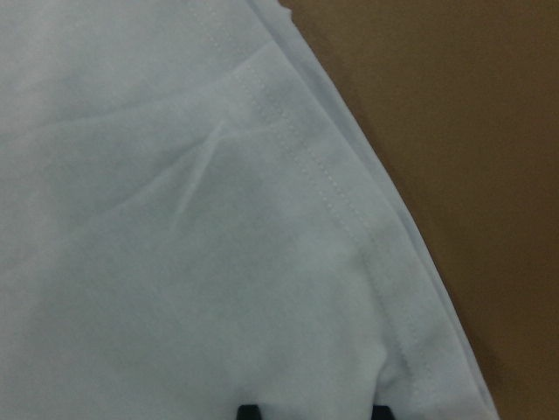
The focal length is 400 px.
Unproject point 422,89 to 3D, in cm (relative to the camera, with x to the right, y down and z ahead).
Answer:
(5.7, -4.8, 16.4)

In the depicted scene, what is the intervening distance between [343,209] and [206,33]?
0.303 ft

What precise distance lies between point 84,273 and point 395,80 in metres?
0.15

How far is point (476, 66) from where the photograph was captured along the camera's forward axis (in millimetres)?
164

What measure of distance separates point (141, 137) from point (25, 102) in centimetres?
5.1

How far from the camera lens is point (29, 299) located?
0.517 feet

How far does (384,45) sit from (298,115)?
0.05m

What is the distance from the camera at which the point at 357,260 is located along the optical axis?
6.20 inches

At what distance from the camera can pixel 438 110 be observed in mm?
163

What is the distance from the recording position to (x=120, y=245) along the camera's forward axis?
159mm

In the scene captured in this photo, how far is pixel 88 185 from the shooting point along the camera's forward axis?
162 millimetres

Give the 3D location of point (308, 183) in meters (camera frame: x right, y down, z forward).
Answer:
(0.011, -0.010, 0.162)

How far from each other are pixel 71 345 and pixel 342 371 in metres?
0.10

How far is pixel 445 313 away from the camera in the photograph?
6.02 inches

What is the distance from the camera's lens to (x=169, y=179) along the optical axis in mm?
162

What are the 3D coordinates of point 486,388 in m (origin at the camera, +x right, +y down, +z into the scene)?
(0.078, 0.068, 0.152)

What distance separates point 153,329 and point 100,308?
22 mm

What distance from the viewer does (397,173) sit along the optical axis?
161 mm
